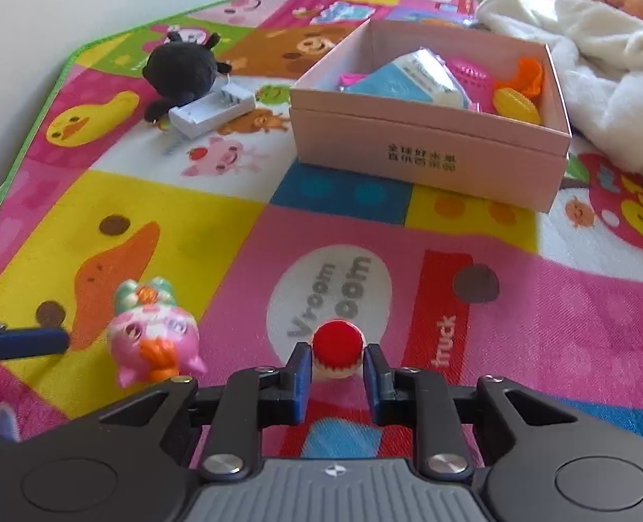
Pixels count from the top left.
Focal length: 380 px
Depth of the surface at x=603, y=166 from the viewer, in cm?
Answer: Approximately 27.9 cm
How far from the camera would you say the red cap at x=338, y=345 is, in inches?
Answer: Approximately 5.4 in
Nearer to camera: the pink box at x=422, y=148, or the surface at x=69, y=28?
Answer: The pink box at x=422, y=148
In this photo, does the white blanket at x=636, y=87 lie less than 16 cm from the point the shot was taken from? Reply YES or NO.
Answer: NO
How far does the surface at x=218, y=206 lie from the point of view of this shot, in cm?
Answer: Approximately 27.1 cm
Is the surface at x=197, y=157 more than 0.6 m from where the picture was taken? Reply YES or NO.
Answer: NO
